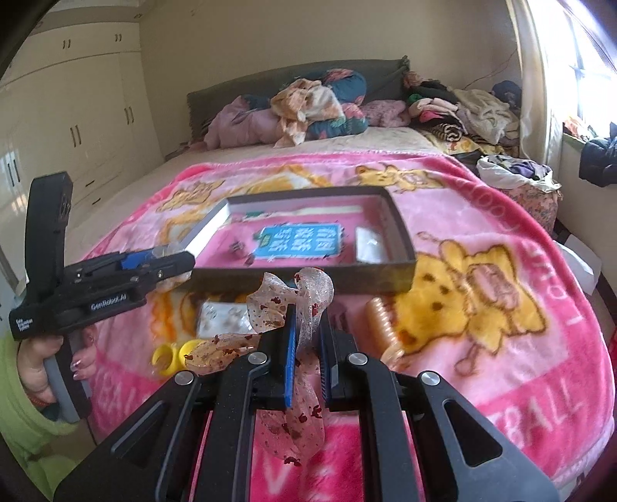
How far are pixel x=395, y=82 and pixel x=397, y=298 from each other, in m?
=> approximately 2.057 m
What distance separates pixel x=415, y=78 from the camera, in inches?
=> approximately 54.5 in
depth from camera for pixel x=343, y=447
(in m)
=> approximately 0.127 m
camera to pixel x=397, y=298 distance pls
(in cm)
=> approximately 23.1 cm
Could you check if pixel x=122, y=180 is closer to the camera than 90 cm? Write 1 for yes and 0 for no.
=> 0
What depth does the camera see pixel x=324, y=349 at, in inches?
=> approximately 3.3 in
